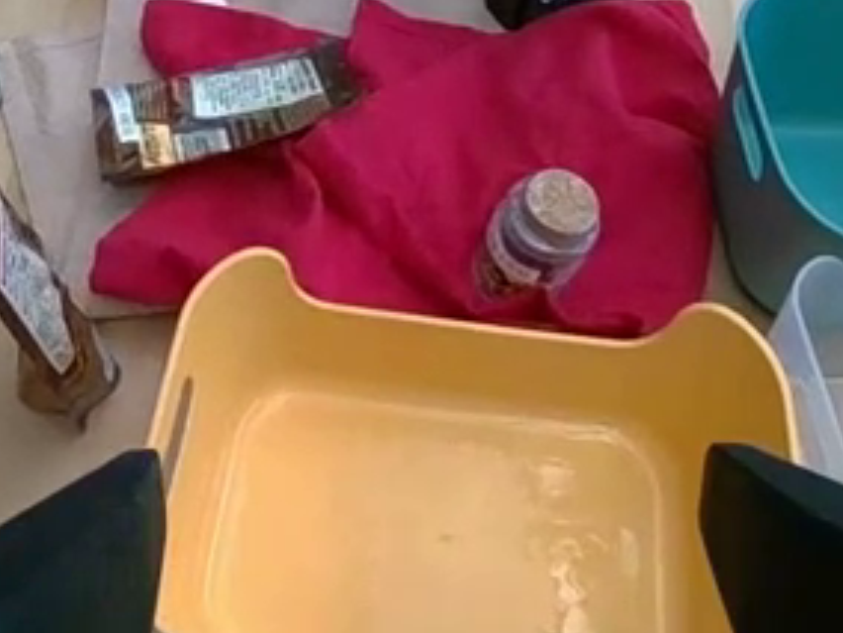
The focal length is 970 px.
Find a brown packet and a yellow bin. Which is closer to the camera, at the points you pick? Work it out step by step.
Brown packet: at (191, 117), depth ≈ 44.5 cm
Yellow bin: at (434, 471), depth ≈ 38.8 cm
Depths: 38.8 < 44.5
Closer: yellow bin
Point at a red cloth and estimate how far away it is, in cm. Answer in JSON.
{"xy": [580, 96], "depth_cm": 46.4}
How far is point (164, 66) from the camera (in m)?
0.484
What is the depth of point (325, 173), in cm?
42.5
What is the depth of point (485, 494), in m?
0.383
